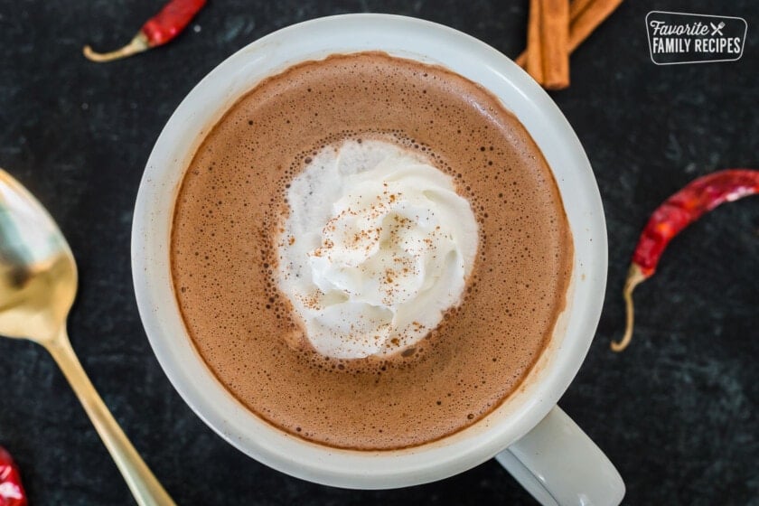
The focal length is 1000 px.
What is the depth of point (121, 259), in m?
0.23
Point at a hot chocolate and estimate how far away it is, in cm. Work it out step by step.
Position in the image: (355, 245)
Opposite edges: (195, 155), (542, 348)
Size in pixels = sqrt((542 - 195)^2 + (348 - 155)^2) = 397 px
True size: about 8.3 cm
Distance = focal length * true size / size in pixels = 1000 * 8.3 / 397 = 20.9 cm
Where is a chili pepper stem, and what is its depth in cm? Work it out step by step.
Position in the image: (628, 302)
Opposite edges: (621, 351), (637, 264)
Size in pixels = sqrt((637 - 621)^2 + (351 - 264)^2) = 88 px
True size: about 2.0 cm
Distance = focal length * true size / size in pixels = 1000 * 2.0 / 88 = 22.7 cm
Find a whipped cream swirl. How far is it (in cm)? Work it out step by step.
Position in the image: (373, 248)
Opposite edges: (355, 357), (389, 144)
Size in pixels = sqrt((389 - 355)^2 + (357 - 144)^2) = 216 px
True size: about 4.4 cm
Distance = focal length * true size / size in pixels = 1000 * 4.4 / 216 = 20.4 cm
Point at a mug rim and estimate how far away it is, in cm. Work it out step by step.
Position in the image: (244, 418)
Opposite edges: (172, 118), (558, 397)
Size in pixels = sqrt((558 - 172)^2 + (397 - 118)^2) = 476 px
True size: about 9.7 cm
Distance = focal length * true size / size in pixels = 1000 * 9.7 / 476 = 20.4 cm
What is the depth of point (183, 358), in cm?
20.3
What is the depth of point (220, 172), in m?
0.20
